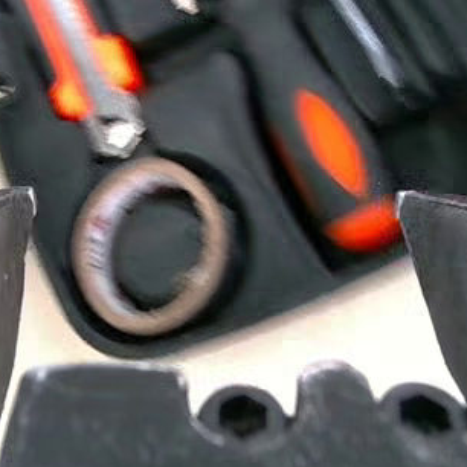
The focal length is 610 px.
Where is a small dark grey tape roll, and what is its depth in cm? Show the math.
Location: (142, 179)
Edges: (91, 308), (210, 189)
Size in pixels = sqrt((210 - 91)**2 + (308 - 189)**2) = 168 px
Actual size ~ 4.8 cm
Depth = focal length * actual size / size in pixels = 610 * 4.8 / 168 = 17.4 cm
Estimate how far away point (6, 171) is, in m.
0.20
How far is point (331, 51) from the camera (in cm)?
17.8
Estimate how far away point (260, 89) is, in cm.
18.2
